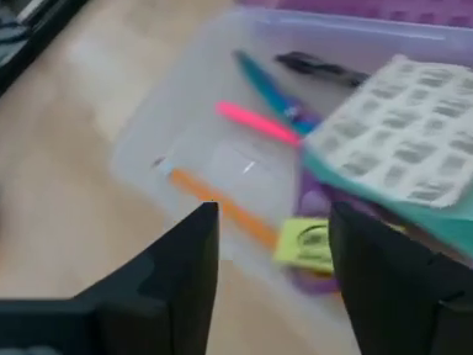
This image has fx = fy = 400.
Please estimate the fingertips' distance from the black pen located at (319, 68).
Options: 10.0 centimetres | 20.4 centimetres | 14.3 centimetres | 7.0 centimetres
14.3 centimetres
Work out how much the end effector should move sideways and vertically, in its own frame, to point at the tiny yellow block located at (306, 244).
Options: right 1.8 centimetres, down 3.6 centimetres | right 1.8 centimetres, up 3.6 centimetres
right 1.8 centimetres, down 3.6 centimetres
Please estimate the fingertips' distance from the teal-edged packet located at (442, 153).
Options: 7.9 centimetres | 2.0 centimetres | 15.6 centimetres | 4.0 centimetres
7.9 centimetres
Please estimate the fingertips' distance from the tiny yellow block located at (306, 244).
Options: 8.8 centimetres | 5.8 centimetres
5.8 centimetres
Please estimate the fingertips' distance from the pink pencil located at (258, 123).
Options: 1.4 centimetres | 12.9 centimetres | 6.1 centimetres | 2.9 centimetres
12.9 centimetres
